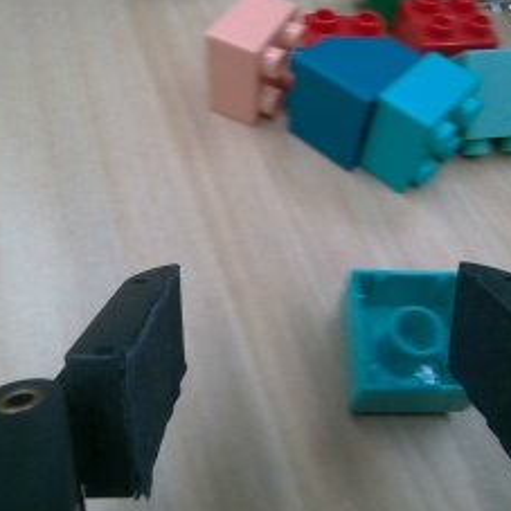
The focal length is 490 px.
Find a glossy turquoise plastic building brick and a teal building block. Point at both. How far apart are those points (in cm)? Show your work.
Glossy turquoise plastic building brick: pixel (397, 318), depth ≈ 11.7 cm
Teal building block: pixel (426, 106), depth ≈ 14.7 cm
Difference in the image plane ≈ 6.2 cm
Depth difference = 14.7 - 11.7 = 3.0 cm
Straight-line distance = sqrt(difference in the image plane^2 + depth difference^2) = sqrt(6.2^2 + 3.0^2) = 6.9 cm
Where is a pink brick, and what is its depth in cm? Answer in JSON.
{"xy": [250, 39], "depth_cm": 15.7}
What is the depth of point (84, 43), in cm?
19.8
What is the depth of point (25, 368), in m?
0.131
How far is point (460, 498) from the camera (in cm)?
12.3
